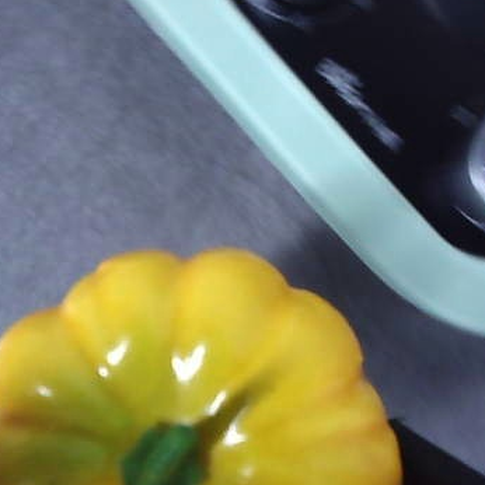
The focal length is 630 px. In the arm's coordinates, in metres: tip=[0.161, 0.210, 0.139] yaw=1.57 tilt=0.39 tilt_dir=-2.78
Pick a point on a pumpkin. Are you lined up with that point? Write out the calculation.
Pumpkin: pixel (185, 436)
Where the gripper would land: (185, 445)
Error right in the picture ≈ 0.004 m
Error up in the picture ≈ 0.009 m
Picture right, in the arm's axes = (cos(yaw), sin(yaw)) = (cos(1.57), sin(1.57)) = (0.001, 1.000)
Picture up, in the arm's axes = (-sin(yaw), cos(yaw)) = (-1.000, 0.001)
Move = error right · picture right + error up · picture up = 0.004 · (0.001, 1.000) + 0.009 · (-1.000, 0.001) = (-0.009, 0.004) m
New position = tip + move = (0.161, 0.210) + (-0.009, 0.004) = (0.152, 0.214) m
Length of the move = √((-0.009)² + 0.004²) = 0.010 m
Lined up (within 0.02 m)? 0.010 < 0.02, so yes
